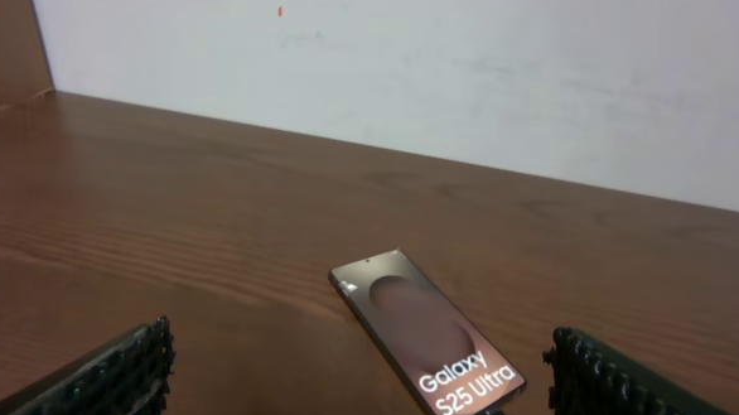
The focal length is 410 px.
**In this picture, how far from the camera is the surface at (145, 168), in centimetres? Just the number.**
47.2

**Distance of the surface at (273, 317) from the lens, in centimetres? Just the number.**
31.5

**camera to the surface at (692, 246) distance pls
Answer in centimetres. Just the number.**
49.9

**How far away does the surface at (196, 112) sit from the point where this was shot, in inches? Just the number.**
24.9

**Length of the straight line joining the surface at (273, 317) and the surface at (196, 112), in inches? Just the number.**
17.2

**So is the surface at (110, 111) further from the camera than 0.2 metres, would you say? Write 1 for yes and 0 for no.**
1

